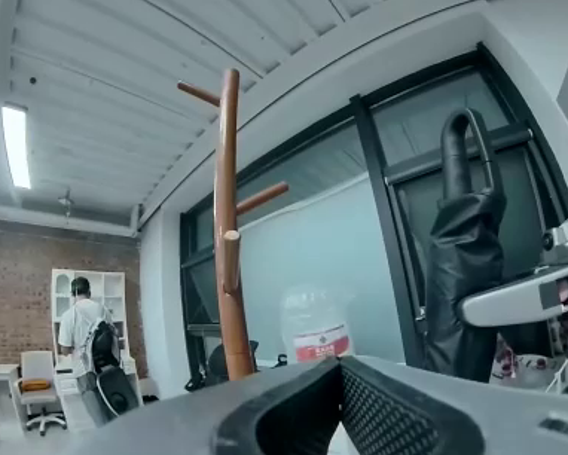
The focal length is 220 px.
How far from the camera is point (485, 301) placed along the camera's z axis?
11.5cm

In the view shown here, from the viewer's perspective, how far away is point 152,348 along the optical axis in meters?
2.861

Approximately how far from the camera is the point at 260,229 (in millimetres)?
2052

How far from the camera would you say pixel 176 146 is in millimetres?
2324

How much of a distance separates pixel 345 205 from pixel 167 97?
1690mm

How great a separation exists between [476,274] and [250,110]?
1.959m

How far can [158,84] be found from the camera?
1.565m

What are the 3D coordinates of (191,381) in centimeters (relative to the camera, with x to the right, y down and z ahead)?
(-119.5, 179.4, 233.4)

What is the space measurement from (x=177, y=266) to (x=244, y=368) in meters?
3.006

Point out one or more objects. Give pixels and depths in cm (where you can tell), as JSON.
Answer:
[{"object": "held umbrella", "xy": [467, 247], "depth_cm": 13.8}, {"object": "stand", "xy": [231, 226]}]

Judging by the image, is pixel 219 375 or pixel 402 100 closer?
pixel 219 375

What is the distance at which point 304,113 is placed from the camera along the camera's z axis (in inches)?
65.43

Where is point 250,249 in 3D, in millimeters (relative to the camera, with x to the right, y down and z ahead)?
(-315, 199, 2117)

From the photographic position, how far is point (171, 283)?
277.6cm

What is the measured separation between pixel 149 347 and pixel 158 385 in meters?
0.577

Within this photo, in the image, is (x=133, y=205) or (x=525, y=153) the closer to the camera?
(x=525, y=153)

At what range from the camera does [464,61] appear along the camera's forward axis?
3.340ft

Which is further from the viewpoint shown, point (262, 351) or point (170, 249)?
point (170, 249)
